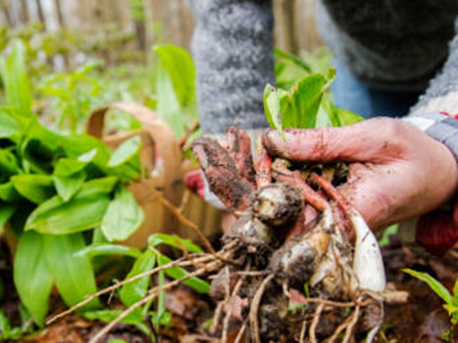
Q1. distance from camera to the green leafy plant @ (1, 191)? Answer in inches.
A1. ~23.8 in

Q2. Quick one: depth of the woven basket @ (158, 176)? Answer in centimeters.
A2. ~66.6 cm

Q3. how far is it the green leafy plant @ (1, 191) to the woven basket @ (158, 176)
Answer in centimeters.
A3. ~17.3 cm

